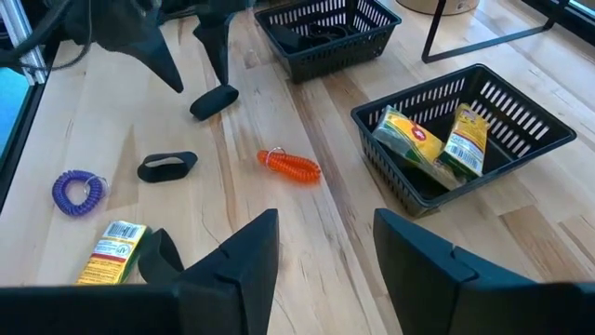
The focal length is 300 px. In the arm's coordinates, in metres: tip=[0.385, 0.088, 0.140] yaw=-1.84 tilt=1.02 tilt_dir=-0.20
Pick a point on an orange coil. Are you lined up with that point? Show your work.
Orange coil: at (298, 167)
Spot straight below the gripper: (341, 313)
Offset right in the picture ~ -0.032 m
Offset up in the picture ~ 0.131 m
Picture right, in the arm's axes = (cos(yaw), sin(yaw)) = (cos(-1.84), sin(-1.84)) = (-0.266, -0.964)
Picture up, in the arm's axes = (-sin(yaw), cos(yaw)) = (0.964, -0.266)
Move = offset right * picture right + offset up * picture up = -0.032 * (-0.266, -0.964) + 0.131 * (0.964, -0.266) = (0.135, -0.004) m
Goal = tip + move = (0.385, 0.088) + (0.135, -0.004) = (0.520, 0.084) m
Distance to move = sqrt(0.135**2 + (-0.004)**2) = 0.135 m
Lined up (within 0.02 m)? 0.135 >= 0.02, so no
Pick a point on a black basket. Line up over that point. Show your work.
Black basket: at (527, 133)
Spot straight below the gripper: (341, 313)
Offset right in the picture ~ 0.184 m
Offset up in the picture ~ 0.144 m
Picture right, in the arm's axes = (cos(yaw), sin(yaw)) = (cos(-1.84), sin(-1.84)) = (-0.266, -0.964)
Picture up, in the arm's axes = (-sin(yaw), cos(yaw)) = (0.964, -0.266)
Move = offset right * picture right + offset up * picture up = 0.184 * (-0.266, -0.964) + 0.144 * (0.964, -0.266) = (0.090, -0.216) m
Goal = tip + move = (0.385, 0.088) + (0.090, -0.216) = (0.475, -0.128) m
Distance to move = sqrt(0.090**2 + (-0.216)**2) = 0.234 m
Lined up before moving (within 0.02 m)? 0.234 >= 0.02, so no
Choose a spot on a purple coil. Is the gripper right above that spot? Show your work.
Purple coil: at (79, 176)
Spot straight below the gripper: (341, 313)
Offset right in the picture ~ -0.258 m
Offset up in the picture ~ 0.129 m
Picture right, in the arm's axes = (cos(yaw), sin(yaw)) = (cos(-1.84), sin(-1.84)) = (-0.266, -0.964)
Picture up, in the arm's axes = (-sin(yaw), cos(yaw)) = (0.964, -0.266)
Move = offset right * picture right + offset up * picture up = -0.258 * (-0.266, -0.964) + 0.129 * (0.964, -0.266) = (0.193, 0.214) m
Goal = tip + move = (0.385, 0.088) + (0.193, 0.214) = (0.578, 0.302) m
Distance to move = sqrt(0.193**2 + 0.214**2) = 0.288 m
Lined up (within 0.02 m)? 0.288 >= 0.02, so no
